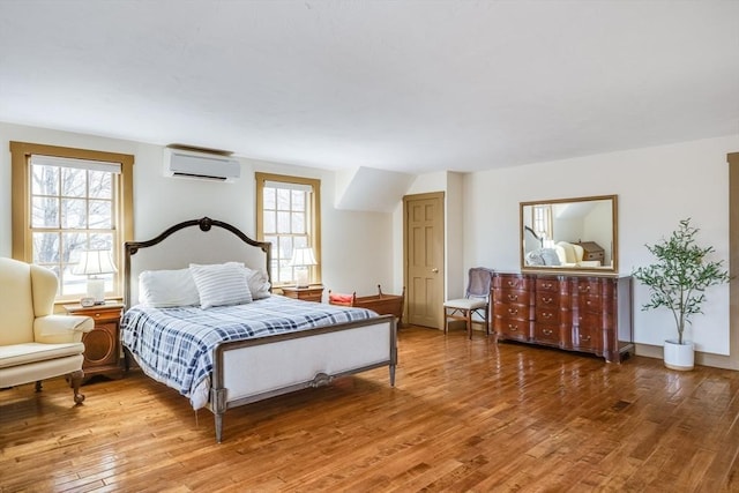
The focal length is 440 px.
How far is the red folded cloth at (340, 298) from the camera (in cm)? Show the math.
Opposite edges: (328, 297), (354, 299)
Physical span: about 34.3 cm
Apparent span = sqrt((354 - 328)^2 + (299 - 297)^2) = 26 px
Distance = focal length * physical span / apparent span = 440 * 34.3 / 26 = 580.5 cm
